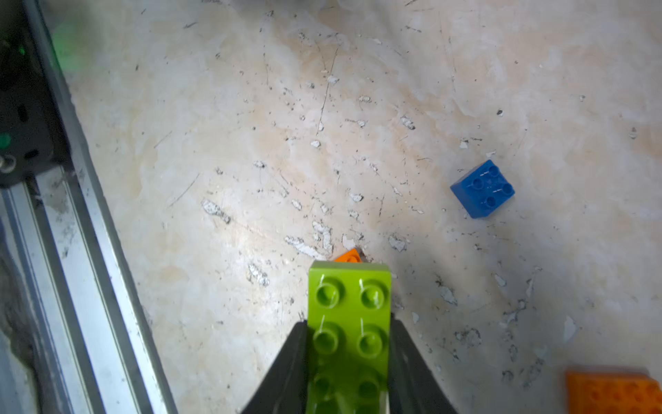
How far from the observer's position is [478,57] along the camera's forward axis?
0.214 metres

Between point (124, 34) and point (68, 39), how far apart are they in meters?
0.050

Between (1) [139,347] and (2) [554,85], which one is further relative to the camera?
(2) [554,85]

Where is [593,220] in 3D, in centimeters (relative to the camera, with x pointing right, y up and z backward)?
(21.3, -1.5, -19.5)

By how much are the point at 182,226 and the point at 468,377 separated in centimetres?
25.2

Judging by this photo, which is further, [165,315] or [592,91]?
[592,91]

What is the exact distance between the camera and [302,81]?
0.208 m

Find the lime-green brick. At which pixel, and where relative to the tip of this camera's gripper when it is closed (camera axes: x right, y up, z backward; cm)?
(349, 297), offset (0.3, 1.9, 1.3)

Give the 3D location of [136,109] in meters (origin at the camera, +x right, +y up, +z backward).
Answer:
(-0.179, 0.076, -0.203)

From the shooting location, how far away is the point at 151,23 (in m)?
0.214

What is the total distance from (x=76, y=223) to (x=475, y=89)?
0.357 meters

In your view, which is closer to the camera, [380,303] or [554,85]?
[380,303]

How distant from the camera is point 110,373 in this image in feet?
0.577

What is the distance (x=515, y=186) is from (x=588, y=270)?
0.279 ft

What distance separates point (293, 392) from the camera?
6.7 centimetres

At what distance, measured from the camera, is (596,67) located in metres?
0.213

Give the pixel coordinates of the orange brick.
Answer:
[349,256]

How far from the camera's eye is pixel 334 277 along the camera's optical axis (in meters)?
0.083

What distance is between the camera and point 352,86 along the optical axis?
0.208 meters
